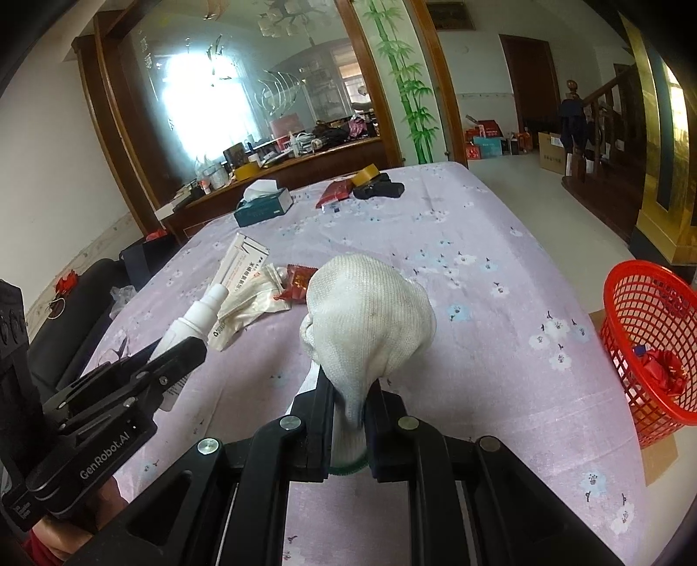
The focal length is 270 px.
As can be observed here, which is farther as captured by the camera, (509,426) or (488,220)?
(488,220)

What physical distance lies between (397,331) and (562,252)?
189.0cm

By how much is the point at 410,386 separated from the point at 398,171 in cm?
64.1

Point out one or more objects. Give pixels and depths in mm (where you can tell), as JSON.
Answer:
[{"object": "balled glove", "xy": [368, 322], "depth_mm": 97}, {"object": "red basket", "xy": [649, 340]}]

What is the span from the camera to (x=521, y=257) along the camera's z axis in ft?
0.89

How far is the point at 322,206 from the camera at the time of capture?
0.60 meters

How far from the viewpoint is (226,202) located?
1.03 metres

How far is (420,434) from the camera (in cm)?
7.0

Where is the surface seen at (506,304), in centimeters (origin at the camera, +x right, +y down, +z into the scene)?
(16.2, 0.4, 23.0)

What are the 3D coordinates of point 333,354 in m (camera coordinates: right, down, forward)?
(-0.004, 0.020, 0.098)

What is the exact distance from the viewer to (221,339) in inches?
12.00

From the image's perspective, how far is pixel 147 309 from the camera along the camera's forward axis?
498 millimetres

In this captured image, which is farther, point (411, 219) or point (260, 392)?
point (411, 219)

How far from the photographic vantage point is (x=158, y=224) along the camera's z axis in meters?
1.33

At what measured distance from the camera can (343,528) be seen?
0.419ft

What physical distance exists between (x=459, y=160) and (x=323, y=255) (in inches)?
30.22

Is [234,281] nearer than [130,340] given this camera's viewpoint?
Yes

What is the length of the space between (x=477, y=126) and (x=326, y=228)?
4.11 meters
